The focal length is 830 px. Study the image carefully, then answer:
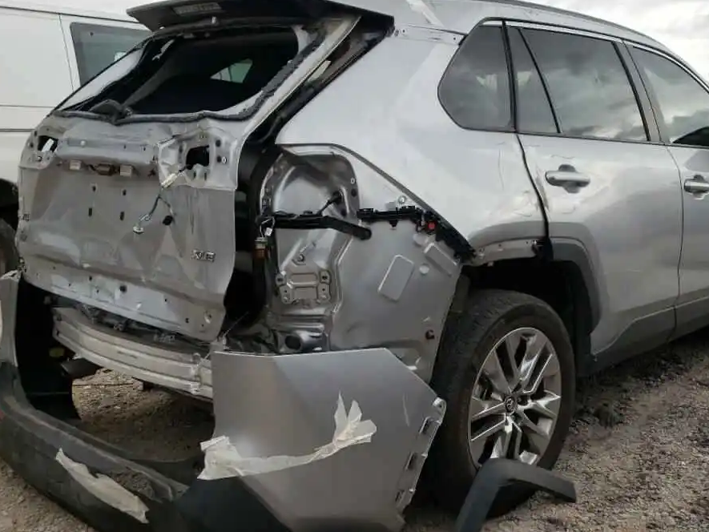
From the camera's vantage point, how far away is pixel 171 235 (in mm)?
2533

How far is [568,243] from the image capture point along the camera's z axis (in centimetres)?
311

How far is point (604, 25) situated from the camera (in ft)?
12.5

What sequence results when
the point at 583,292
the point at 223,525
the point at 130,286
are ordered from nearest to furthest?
the point at 223,525 → the point at 130,286 → the point at 583,292

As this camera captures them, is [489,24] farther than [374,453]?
Yes

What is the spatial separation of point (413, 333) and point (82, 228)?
122cm

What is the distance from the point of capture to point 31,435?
9.69 feet

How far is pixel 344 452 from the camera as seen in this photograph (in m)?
2.39

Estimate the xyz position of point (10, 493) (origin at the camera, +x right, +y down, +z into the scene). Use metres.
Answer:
(-1.33, 0.88, 3.28)

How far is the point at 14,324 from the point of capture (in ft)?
10.9

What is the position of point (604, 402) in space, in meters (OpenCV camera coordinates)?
(1.28, 0.70, 4.20)

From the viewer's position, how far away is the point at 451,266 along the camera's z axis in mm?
2651

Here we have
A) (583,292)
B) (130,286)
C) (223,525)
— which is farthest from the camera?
(583,292)

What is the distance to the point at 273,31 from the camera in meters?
2.98

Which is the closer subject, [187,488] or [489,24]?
[187,488]

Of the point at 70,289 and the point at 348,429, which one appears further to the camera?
the point at 70,289

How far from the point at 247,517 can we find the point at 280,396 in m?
0.37

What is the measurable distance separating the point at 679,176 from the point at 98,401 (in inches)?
118

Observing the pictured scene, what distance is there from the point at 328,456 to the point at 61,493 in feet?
3.36

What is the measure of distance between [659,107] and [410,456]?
2321mm

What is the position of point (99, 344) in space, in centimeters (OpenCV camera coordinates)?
(-89, 27, 296)

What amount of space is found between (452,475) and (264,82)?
147 cm

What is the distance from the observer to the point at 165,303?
2613mm
